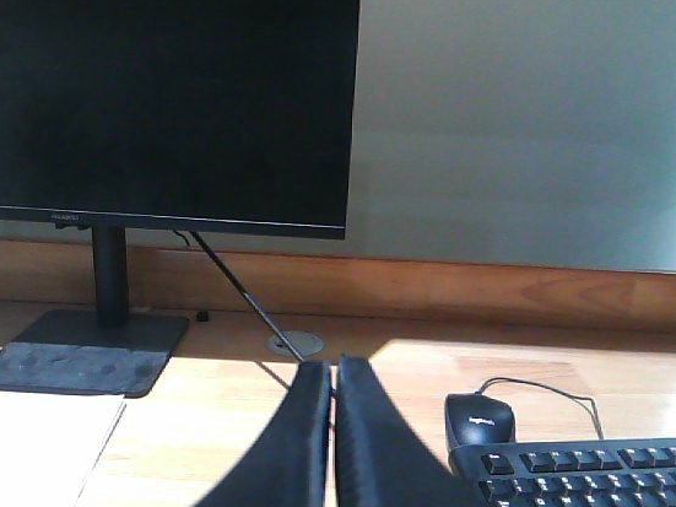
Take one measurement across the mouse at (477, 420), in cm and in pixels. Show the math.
Real span ≈ 6.2 cm
Endpoints: (445, 422), (514, 418)
Span in the image = √((514 - 445)² + (422 - 418)²) = 69 px
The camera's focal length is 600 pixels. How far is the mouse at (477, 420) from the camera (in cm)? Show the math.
Depth = focal length × real span / span in the image = 600 × 6.2 / 69 = 53.9 cm
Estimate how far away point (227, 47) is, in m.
0.552
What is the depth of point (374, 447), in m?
0.082
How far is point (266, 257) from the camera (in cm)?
77.9
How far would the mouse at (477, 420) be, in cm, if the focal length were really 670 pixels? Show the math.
Depth = focal length × real span / span in the image = 670 × 6.2 / 69 = 60.2 cm
